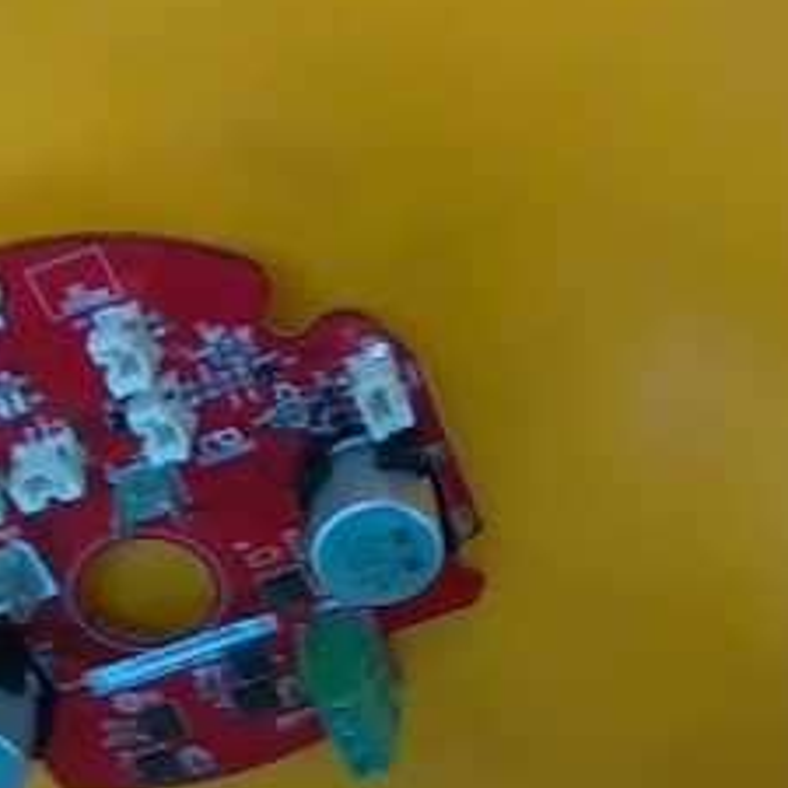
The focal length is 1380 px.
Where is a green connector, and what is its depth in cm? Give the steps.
Location: (351, 674)
Endpoints: (329, 614), (381, 771)
Span in the image = √((381 − 329)² + (771 − 614)²) = 165 px
True span ≈ 2.2 cm
Depth = focal length × true span / span in the image = 1380 × 2.2 / 165 = 18.4 cm
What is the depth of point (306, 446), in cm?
17.8
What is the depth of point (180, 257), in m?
0.169
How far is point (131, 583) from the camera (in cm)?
18.8
